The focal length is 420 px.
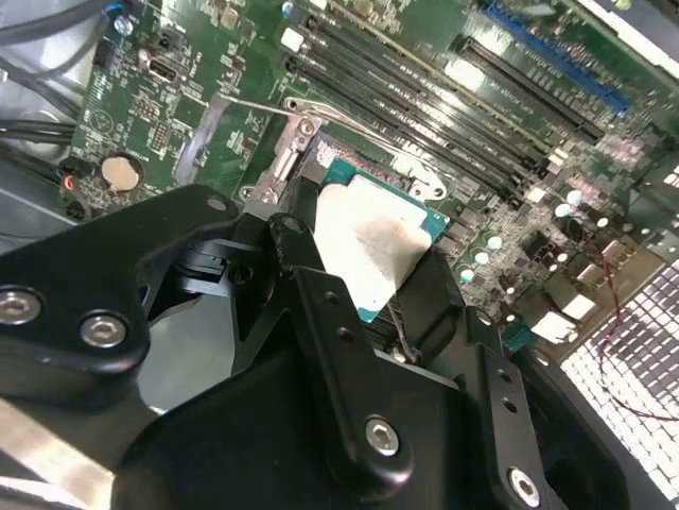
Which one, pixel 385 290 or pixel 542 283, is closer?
pixel 385 290

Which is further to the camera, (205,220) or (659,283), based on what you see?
(659,283)

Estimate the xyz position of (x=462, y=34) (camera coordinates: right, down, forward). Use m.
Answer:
(0.061, -0.107, 0.204)

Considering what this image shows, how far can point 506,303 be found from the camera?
27.9 cm

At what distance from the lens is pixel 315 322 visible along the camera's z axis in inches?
3.04

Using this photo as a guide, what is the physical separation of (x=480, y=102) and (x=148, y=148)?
18.1 cm

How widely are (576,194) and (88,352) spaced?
248 millimetres

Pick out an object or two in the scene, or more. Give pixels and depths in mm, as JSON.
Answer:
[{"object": "cpu", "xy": [372, 239], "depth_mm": 145}]

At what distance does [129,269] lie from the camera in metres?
0.073

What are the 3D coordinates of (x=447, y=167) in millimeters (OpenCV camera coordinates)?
(61, -48, 235)

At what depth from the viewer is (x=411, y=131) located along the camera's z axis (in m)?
0.225

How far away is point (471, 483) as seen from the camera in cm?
6.9

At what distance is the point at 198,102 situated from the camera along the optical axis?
0.220 meters

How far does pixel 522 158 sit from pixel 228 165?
0.162 m

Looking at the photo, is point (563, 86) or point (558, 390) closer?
point (558, 390)

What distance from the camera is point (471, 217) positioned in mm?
245

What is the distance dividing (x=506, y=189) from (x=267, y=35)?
15.0 centimetres

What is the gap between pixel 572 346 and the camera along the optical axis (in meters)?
0.252
